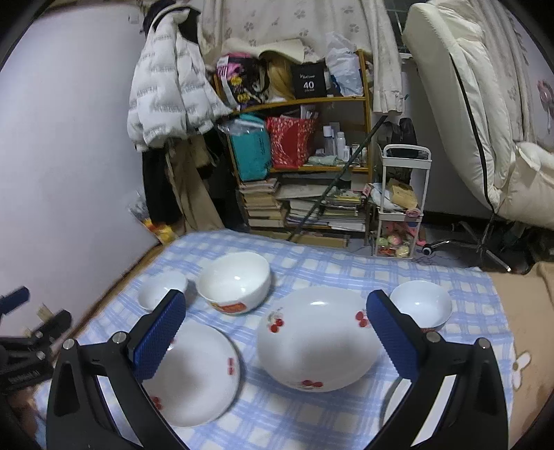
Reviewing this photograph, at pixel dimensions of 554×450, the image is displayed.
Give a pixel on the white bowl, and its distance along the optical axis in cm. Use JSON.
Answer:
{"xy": [234, 284], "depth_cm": 41.4}

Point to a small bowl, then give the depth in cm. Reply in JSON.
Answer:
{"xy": [421, 305], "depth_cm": 29.6}

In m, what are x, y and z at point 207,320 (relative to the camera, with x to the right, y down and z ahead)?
(-0.127, 0.167, 0.353)

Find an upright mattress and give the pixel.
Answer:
(485,121)

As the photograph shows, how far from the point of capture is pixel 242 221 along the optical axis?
1.315 meters

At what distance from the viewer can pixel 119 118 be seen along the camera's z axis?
2.880 ft

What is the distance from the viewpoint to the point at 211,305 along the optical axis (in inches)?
12.68

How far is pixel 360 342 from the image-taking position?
0.903 ft

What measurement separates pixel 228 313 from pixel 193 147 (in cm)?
94.5

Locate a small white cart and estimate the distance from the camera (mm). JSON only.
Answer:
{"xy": [402, 201], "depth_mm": 736}

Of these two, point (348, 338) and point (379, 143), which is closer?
point (348, 338)

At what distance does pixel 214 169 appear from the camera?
1153 millimetres

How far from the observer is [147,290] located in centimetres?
37.2

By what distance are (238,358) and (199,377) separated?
73 mm

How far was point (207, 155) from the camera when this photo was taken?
1073mm

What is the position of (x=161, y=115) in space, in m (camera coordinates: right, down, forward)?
(-0.439, -0.437, 0.646)

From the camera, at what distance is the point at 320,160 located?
0.962 m

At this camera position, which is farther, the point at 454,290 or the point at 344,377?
the point at 454,290

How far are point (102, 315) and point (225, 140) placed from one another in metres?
1.060

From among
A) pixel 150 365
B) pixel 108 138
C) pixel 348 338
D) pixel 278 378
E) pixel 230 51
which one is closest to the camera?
pixel 150 365

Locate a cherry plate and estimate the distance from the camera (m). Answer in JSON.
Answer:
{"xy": [319, 343], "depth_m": 0.292}

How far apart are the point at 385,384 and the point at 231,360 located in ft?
0.759
